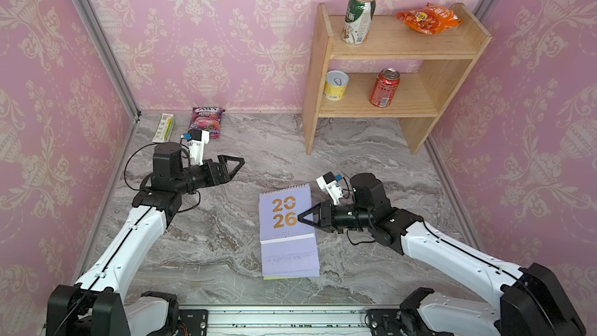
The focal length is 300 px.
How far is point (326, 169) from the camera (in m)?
1.06
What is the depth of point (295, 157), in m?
1.09
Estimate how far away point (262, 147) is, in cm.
111.7
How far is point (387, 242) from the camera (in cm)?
60.4
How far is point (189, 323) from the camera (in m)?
0.75
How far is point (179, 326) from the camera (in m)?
0.75
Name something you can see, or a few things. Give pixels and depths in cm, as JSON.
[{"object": "green calendar", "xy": [265, 278], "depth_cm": 82.8}, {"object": "wooden shelf", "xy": [358, 104], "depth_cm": 95.6}, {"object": "purple candy bag", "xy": [212, 124], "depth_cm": 114.7}, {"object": "green white gum box", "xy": [162, 134], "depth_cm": 110.4}]
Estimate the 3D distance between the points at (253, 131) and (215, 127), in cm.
14.7
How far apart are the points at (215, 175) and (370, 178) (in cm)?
35.1
